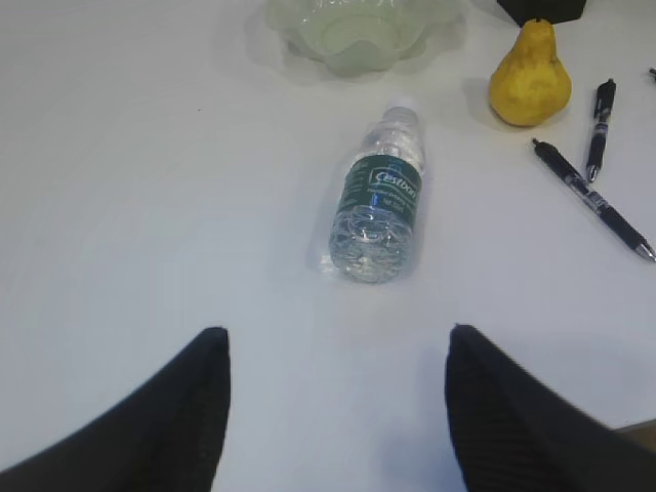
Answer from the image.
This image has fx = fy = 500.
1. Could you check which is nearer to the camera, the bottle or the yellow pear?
the bottle
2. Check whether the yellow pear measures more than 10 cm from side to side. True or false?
false
